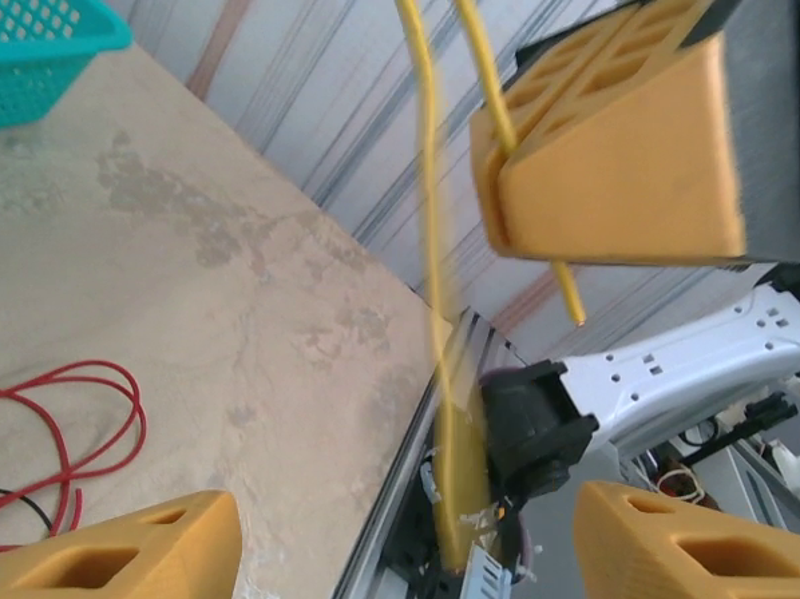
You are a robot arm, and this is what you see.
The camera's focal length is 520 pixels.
Q: Along the viewing direction, how far away is the teal basket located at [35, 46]?
A: Approximately 33.4 cm.
Q: The teal basket — how much sideways and how much up or down to line up?
A: 23.8 cm to the left and 8.3 cm up, then it's aligned.
